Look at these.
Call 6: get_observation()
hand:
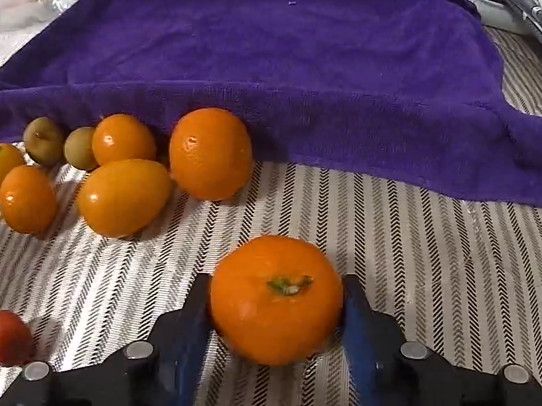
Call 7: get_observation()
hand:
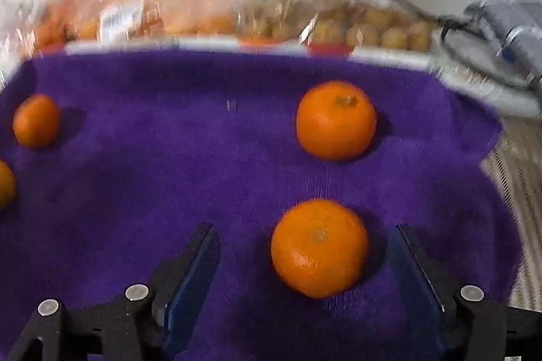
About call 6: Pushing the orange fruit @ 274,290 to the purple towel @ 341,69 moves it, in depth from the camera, farther
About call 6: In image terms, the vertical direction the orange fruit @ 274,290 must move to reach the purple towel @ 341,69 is up.
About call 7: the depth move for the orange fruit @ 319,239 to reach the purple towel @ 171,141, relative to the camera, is farther
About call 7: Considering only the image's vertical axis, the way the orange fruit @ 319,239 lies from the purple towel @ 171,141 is down.
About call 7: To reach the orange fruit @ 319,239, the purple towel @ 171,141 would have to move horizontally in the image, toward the right.
